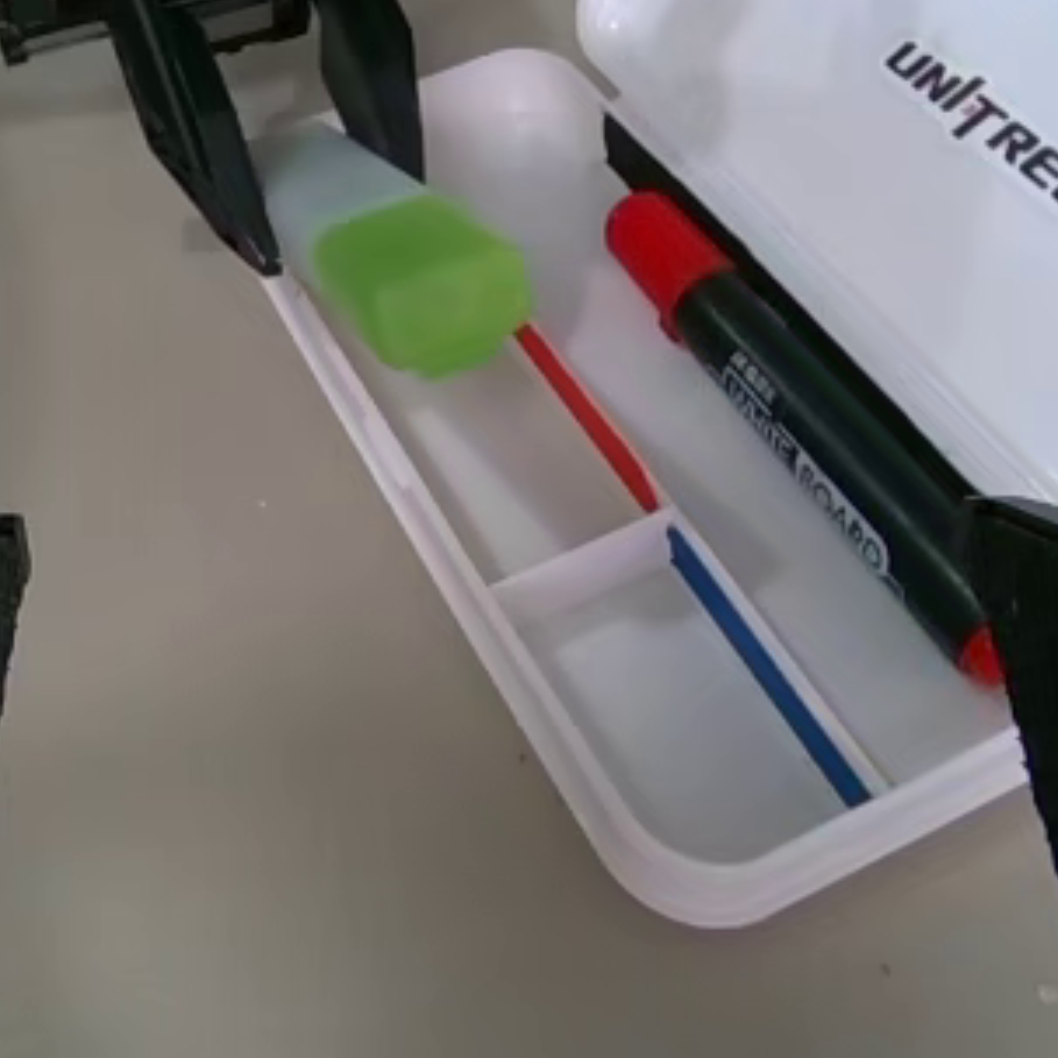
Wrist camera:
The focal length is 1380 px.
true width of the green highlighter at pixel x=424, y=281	2.9 cm
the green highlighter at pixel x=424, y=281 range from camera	23.7 cm
